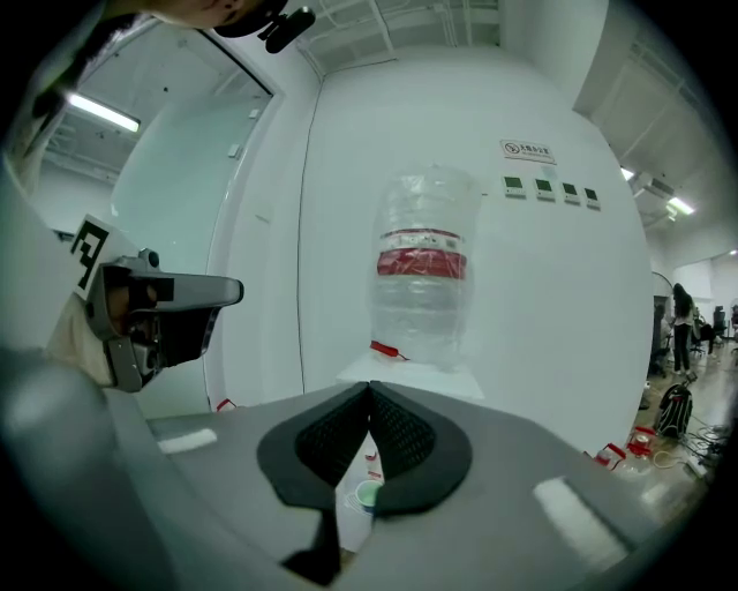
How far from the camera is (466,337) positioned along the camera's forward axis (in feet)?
1.763

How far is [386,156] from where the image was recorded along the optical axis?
2.269 feet

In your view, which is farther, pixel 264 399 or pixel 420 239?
pixel 264 399

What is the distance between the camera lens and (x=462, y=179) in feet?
1.151

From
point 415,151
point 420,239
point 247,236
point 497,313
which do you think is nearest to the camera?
point 420,239

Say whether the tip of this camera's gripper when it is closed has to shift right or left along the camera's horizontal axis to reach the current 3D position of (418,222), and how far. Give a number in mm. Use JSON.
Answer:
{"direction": "right", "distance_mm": 115}

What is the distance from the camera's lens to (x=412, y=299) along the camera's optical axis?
385mm

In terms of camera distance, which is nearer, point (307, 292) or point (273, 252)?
point (307, 292)

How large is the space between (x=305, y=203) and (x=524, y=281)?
1019mm

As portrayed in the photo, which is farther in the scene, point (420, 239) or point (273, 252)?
point (273, 252)

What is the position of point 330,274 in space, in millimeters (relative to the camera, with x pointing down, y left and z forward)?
(-82, 167, 723)

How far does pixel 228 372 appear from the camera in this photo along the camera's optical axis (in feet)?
2.134

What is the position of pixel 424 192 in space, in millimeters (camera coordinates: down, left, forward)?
(-238, -130, 366)

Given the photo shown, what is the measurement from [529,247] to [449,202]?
0.413 m

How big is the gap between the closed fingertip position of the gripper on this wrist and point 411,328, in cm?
30.3

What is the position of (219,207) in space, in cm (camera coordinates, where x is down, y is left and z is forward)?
(-41.6, 72.4, 63.4)

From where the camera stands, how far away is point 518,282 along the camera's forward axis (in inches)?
19.50

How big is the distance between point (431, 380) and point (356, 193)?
0.768 metres

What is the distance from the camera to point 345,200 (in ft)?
2.412

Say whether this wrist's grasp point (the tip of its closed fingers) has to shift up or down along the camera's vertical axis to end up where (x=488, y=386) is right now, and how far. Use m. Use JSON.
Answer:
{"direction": "down", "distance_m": 0.267}

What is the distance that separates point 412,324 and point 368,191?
619 mm

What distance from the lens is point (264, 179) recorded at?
2.620 ft

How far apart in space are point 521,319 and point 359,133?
1.160 meters

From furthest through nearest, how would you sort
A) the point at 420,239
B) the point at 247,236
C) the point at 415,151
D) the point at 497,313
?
the point at 247,236 > the point at 415,151 > the point at 497,313 > the point at 420,239

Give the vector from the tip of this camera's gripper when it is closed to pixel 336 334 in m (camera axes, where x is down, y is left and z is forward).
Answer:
(0.112, 0.129, 0.582)

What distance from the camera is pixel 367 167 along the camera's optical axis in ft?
2.351

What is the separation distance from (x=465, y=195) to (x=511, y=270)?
337mm
